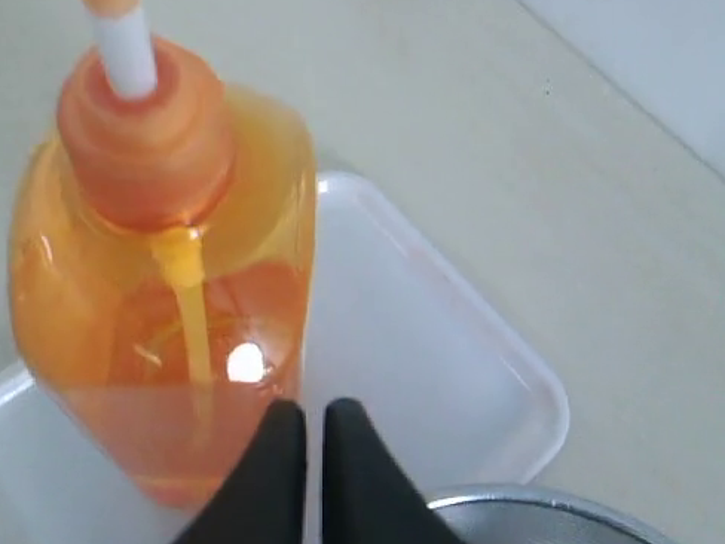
Question: Tell me which of the spot at pixel (648, 409) and the spot at pixel (609, 182) is more distant from the lens. Format: JSON
Answer: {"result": "spot at pixel (609, 182)"}

Question: Please give distance of the spot at pixel (609, 182) from the spot at pixel (335, 199). Use millimetres. Format: JSON
Answer: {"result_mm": 167}

Question: Find the depth of the spot at pixel (586, 324). Use millimetres. Format: JSON
Answer: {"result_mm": 408}

Question: distance from camera to the spot at pixel (86, 513) in millimetres? Format: JSON
Answer: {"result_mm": 341}

